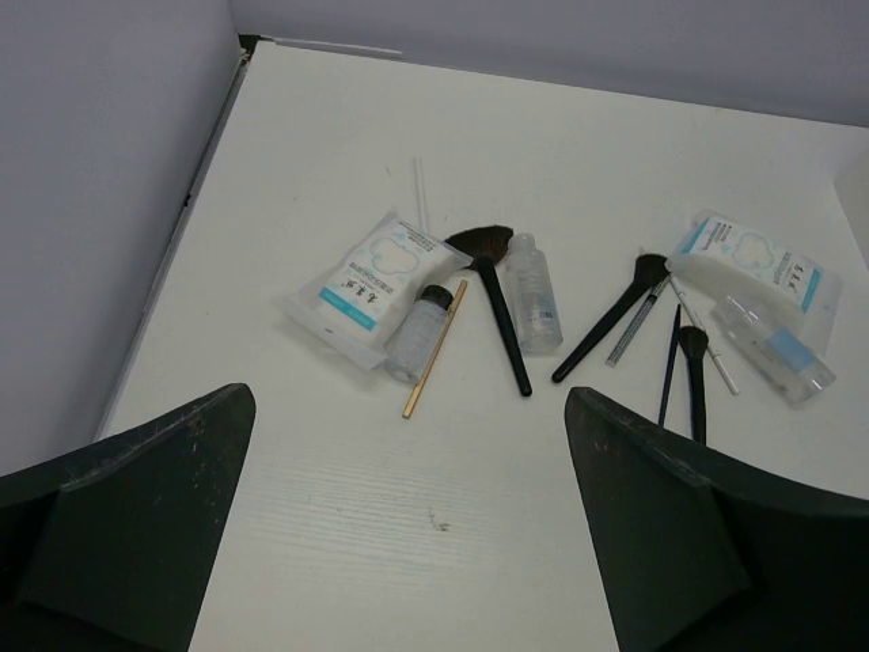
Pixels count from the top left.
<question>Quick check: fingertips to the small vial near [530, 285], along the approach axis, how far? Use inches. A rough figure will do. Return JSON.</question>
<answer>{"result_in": 10}</answer>
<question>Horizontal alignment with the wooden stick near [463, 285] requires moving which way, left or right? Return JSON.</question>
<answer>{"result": "right"}</answer>
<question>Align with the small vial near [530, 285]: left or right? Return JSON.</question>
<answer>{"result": "right"}</answer>
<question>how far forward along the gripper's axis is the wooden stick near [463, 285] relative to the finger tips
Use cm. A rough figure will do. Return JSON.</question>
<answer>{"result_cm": 29}</answer>
